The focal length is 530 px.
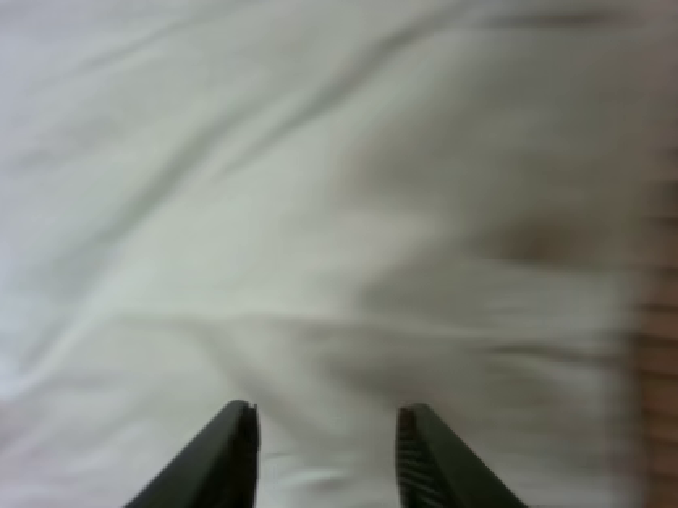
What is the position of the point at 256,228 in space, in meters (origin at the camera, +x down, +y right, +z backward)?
(-0.008, -0.025, -0.161)

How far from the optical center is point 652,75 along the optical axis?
12.1cm

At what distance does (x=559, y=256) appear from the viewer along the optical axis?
13.6 cm

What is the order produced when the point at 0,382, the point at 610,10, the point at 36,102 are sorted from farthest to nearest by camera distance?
the point at 0,382
the point at 36,102
the point at 610,10

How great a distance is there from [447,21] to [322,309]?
0.087 meters

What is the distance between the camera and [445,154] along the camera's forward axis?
0.139 meters

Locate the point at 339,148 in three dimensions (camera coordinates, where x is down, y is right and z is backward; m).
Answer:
(-0.030, 0.000, -0.147)

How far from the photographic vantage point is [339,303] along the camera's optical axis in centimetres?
15.8

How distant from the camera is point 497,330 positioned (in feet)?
0.477

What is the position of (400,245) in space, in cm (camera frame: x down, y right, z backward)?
(-0.3, 1.7, -14.8)

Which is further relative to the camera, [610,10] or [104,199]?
[104,199]

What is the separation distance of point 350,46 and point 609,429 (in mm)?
124

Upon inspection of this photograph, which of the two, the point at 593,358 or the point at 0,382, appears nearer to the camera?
the point at 593,358

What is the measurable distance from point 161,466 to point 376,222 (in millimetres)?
125

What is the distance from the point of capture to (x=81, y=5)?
6.37 inches

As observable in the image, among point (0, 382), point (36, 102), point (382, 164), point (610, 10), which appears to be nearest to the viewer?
point (610, 10)

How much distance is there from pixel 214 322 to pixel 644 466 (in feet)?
0.428

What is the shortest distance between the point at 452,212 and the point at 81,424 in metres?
0.164

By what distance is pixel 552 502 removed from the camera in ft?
0.497

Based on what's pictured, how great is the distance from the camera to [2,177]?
0.188 metres

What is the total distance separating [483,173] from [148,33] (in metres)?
0.109

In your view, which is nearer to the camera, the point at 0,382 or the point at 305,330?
the point at 305,330

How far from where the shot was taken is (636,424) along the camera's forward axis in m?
0.140
